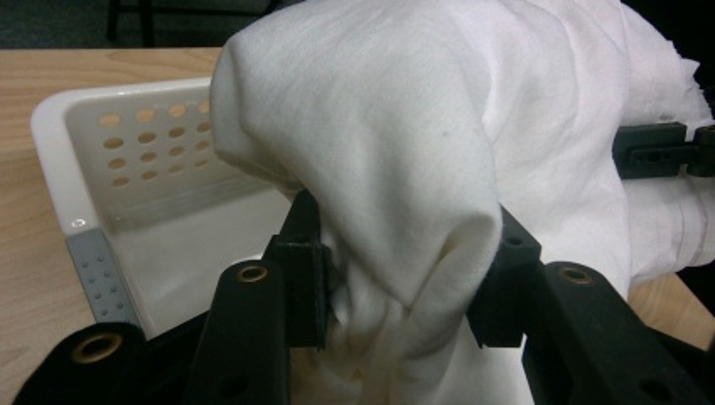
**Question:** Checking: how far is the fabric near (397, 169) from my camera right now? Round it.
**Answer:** ~7 centimetres

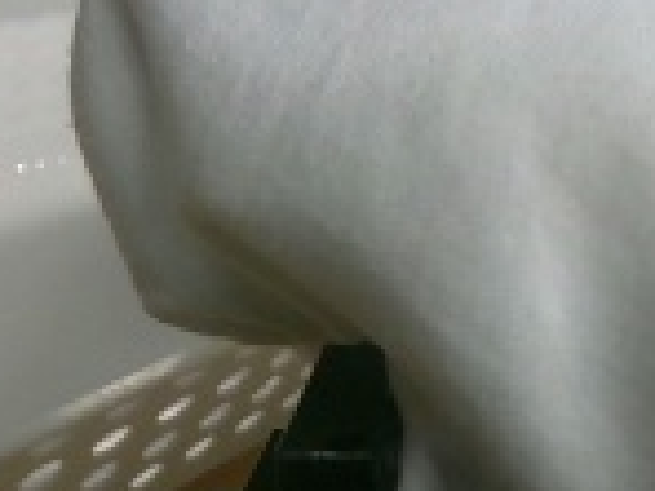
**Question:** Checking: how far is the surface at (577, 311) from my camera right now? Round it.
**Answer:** ~7 centimetres

